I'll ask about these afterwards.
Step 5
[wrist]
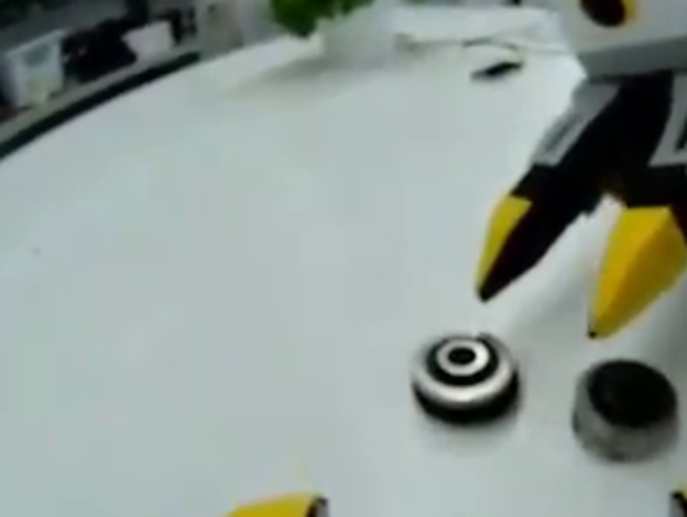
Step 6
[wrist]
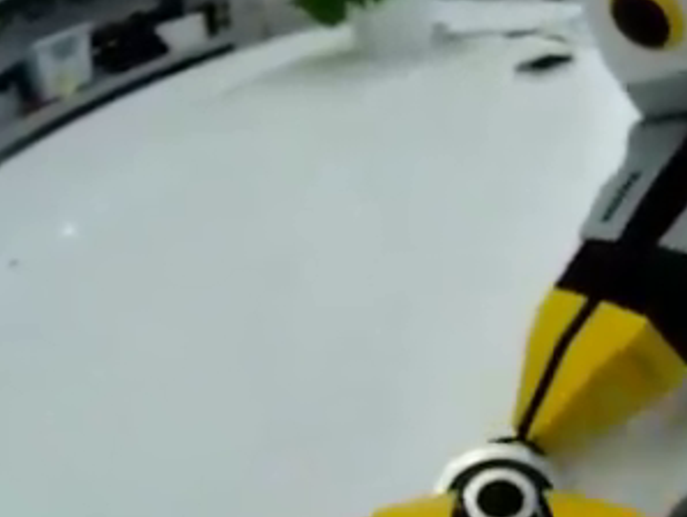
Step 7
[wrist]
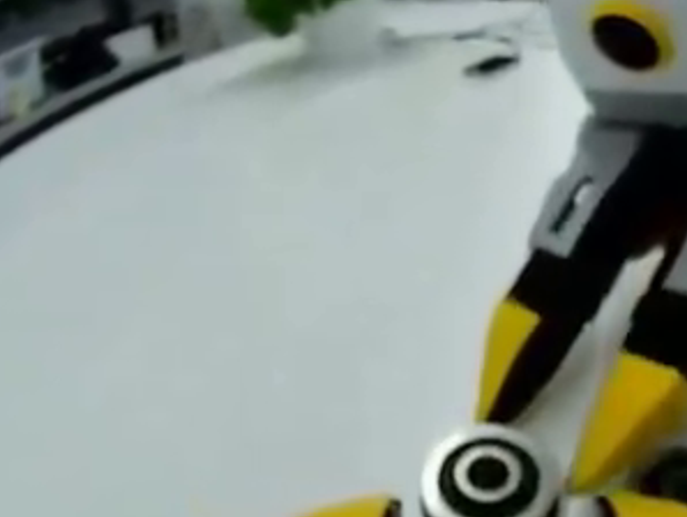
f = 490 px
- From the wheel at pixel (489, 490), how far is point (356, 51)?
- 29.6 in
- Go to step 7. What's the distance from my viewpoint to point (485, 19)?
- 41.3 in
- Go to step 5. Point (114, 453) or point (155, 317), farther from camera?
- point (155, 317)
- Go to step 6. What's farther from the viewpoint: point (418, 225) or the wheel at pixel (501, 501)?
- point (418, 225)
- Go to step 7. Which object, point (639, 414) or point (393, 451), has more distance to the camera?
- point (393, 451)
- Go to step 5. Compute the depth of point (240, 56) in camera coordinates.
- 46.5 in
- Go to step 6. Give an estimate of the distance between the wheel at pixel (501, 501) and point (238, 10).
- 96.5 in
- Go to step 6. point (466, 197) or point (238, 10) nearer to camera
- point (466, 197)
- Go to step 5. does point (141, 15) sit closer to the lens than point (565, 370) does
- no
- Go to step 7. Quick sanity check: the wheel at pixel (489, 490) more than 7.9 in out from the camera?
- no
